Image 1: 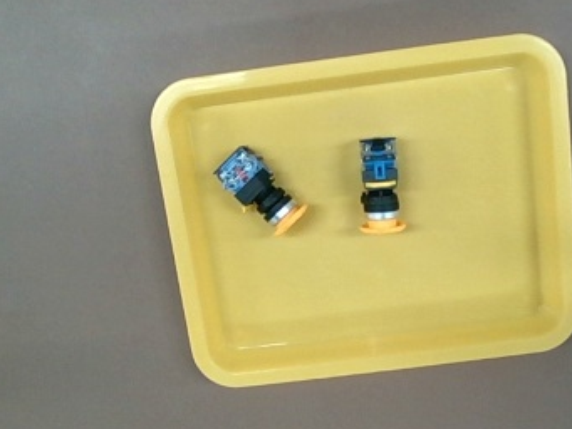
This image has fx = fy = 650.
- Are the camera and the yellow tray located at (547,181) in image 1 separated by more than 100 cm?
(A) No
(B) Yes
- A
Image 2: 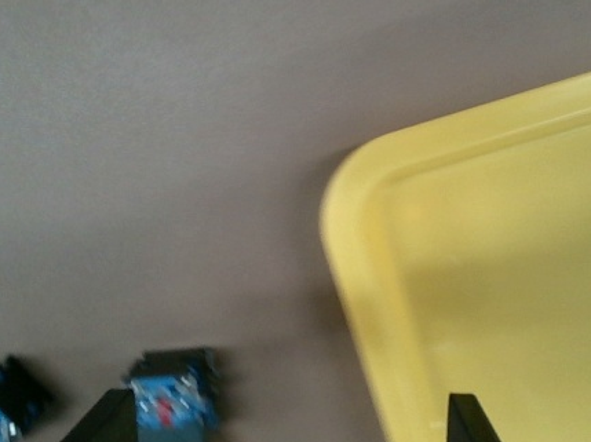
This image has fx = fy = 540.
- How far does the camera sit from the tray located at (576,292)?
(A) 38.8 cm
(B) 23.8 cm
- B
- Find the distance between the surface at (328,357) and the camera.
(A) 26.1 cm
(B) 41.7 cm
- A
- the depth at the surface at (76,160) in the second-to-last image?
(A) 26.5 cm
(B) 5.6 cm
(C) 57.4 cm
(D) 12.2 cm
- C
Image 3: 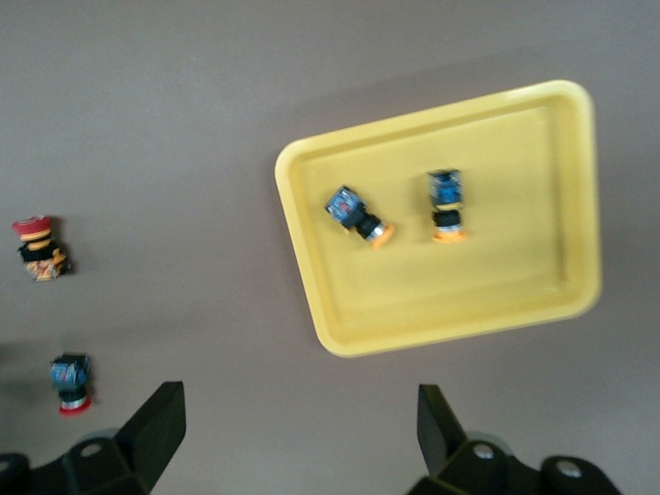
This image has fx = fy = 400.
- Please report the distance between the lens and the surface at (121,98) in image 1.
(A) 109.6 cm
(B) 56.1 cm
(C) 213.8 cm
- B
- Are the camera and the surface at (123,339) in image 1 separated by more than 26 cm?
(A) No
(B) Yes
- B
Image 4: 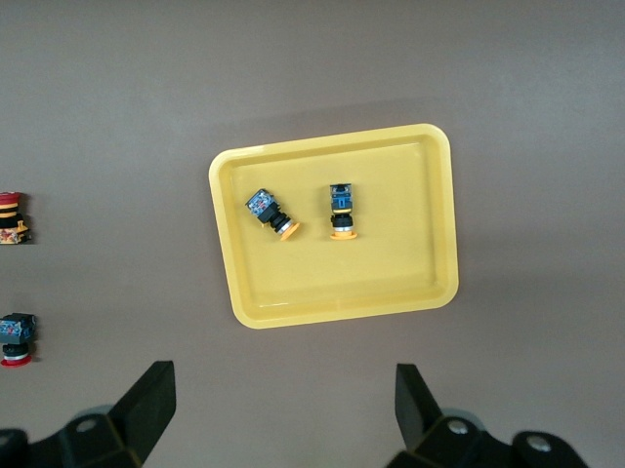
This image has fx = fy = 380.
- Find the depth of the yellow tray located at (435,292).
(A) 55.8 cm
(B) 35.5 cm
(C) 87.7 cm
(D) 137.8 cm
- A
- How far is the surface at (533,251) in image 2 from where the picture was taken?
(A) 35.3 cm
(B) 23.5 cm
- B
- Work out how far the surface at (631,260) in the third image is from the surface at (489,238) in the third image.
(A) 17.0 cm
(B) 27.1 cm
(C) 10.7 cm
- A
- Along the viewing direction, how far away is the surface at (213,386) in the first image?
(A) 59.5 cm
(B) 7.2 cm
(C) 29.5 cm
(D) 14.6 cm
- A
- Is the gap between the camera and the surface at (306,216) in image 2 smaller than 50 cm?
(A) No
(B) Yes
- B
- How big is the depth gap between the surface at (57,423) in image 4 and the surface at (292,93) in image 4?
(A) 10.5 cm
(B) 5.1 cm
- A
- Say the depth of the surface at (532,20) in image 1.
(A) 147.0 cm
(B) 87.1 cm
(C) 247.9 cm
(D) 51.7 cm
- D
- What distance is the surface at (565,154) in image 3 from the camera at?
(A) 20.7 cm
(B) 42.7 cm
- B
